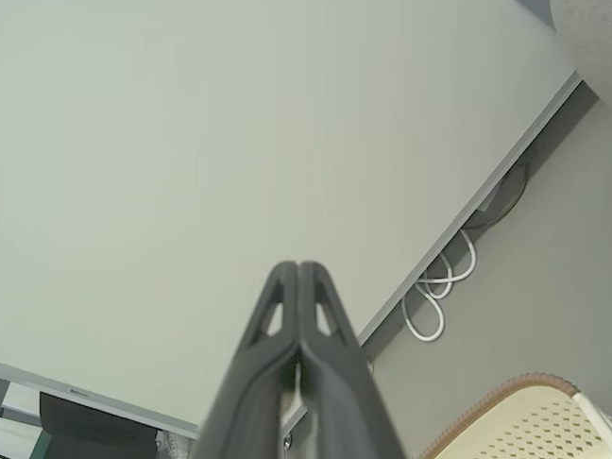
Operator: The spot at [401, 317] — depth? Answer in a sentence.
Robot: From where the picture was taken, the spot at [401, 317] is about 36.1 in away.
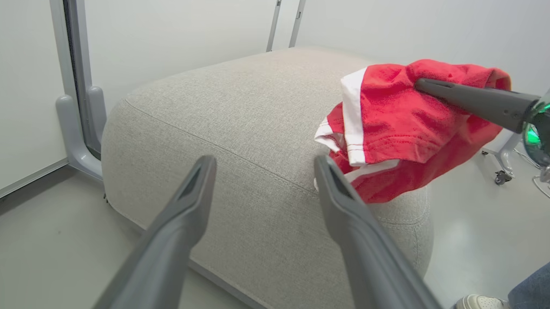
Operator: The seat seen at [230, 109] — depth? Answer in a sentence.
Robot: From where the picture was taken, the seat seen at [230, 109] is about 16.7 in away.
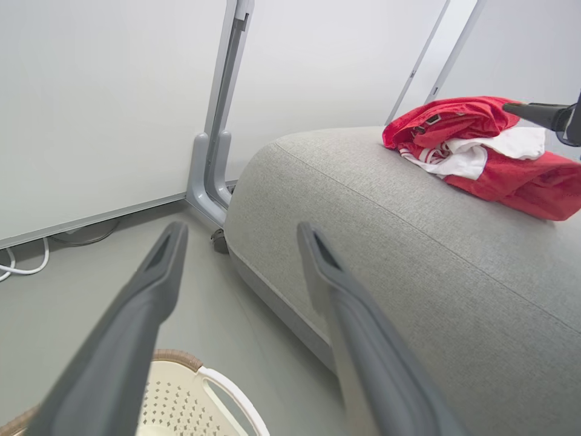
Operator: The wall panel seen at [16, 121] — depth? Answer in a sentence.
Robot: From where the picture was taken, the wall panel seen at [16, 121] is about 14.7 in away.
